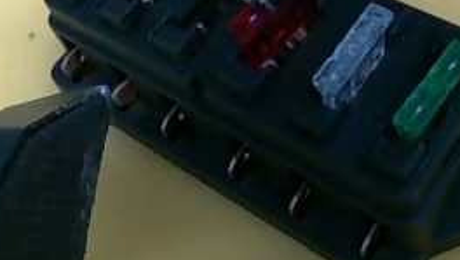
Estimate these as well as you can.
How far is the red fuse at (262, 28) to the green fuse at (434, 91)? 3 cm
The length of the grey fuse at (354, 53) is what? 2 cm
